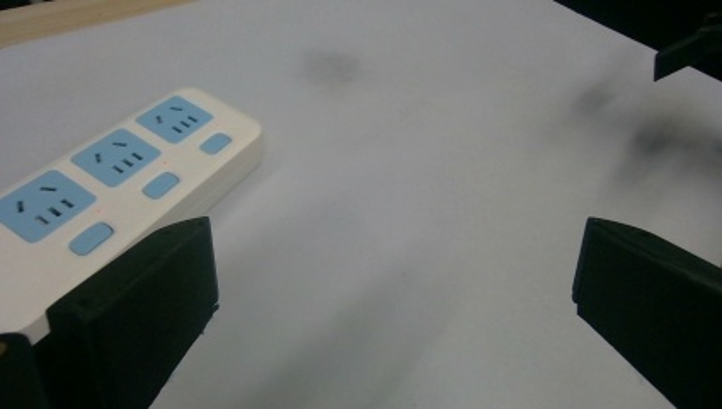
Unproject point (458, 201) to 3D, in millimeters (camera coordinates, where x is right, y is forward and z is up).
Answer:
(72, 275, 2)

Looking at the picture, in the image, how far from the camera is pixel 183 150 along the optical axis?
21.8 cm

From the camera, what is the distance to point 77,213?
0.183 metres

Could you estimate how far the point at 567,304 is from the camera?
239 millimetres

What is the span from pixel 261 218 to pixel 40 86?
19.9cm

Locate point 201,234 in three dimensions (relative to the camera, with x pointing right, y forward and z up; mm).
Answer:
(-34, 79, -6)

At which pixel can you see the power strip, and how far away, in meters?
(118,183), 0.197 meters

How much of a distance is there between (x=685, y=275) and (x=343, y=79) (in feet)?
1.009

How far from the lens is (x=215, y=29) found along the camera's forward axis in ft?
1.131

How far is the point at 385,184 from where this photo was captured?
0.890 feet

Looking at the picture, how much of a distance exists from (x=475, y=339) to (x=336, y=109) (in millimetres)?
204

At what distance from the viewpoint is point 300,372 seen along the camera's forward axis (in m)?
0.188

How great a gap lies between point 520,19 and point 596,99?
15.4 centimetres

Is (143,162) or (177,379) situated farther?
(143,162)

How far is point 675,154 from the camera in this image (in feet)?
1.175

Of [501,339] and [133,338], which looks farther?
[501,339]

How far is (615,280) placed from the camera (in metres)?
0.076

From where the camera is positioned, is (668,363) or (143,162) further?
(143,162)
